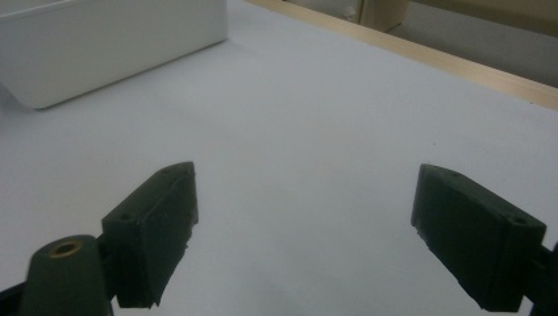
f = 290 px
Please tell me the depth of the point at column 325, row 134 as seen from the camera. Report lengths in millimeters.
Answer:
273 mm.
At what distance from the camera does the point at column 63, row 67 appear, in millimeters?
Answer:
291 mm.
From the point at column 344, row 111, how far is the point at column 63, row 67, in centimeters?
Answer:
29.2 cm.
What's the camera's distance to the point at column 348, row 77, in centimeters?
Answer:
34.3 cm.
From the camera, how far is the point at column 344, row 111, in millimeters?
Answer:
298 mm.
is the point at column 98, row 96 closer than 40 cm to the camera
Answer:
Yes.
